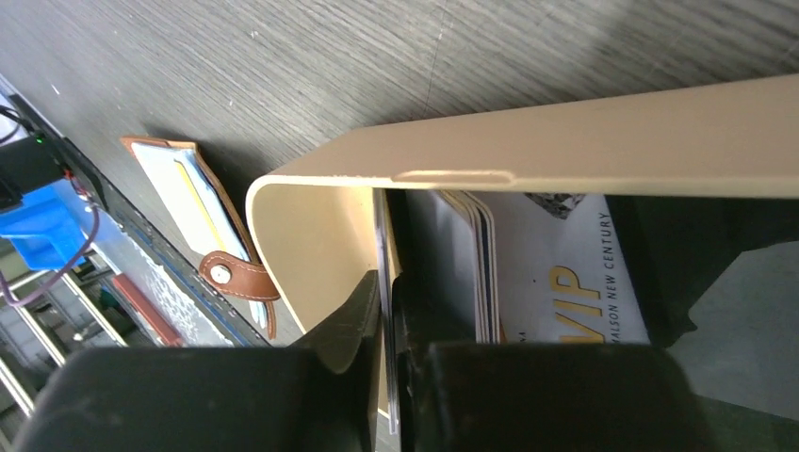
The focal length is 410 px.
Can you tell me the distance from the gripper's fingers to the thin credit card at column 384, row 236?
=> 1.7 in
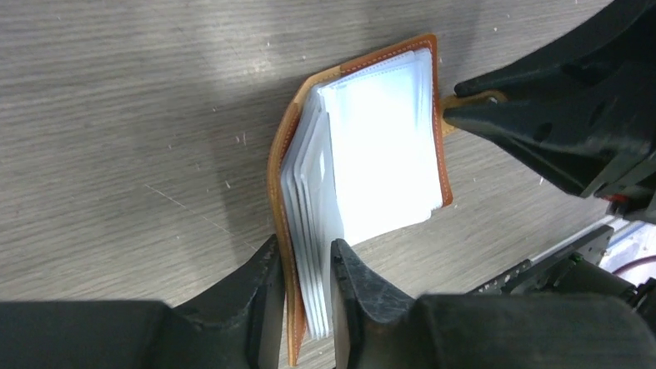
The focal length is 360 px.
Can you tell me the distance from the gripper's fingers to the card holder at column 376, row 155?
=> 2.8 in
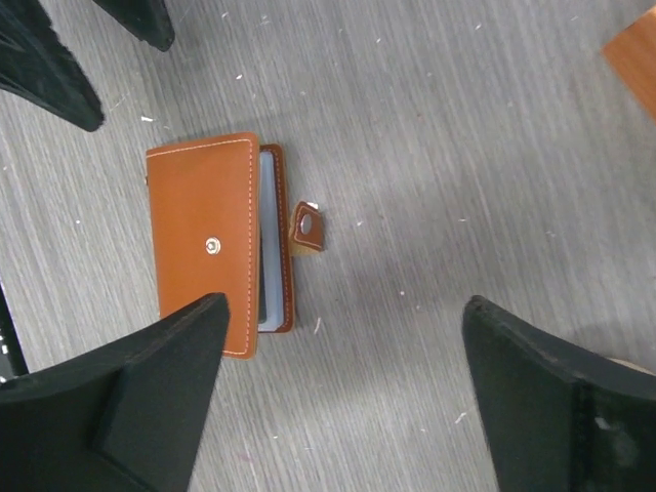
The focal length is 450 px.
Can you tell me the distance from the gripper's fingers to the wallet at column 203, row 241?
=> 3.8 in
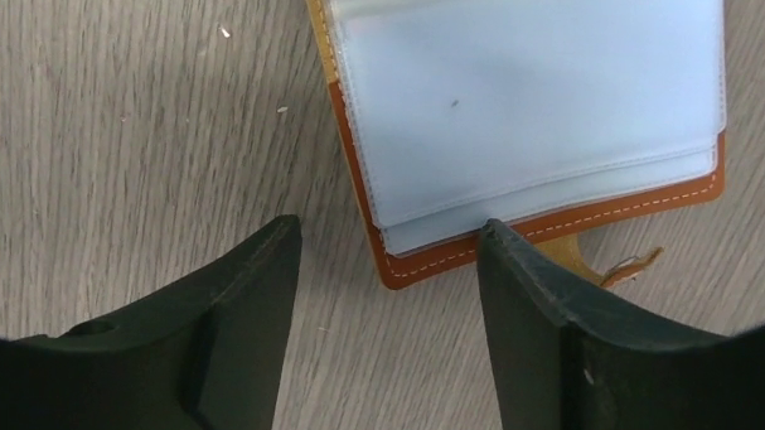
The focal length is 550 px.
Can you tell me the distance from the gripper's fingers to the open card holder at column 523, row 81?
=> 2.1 in
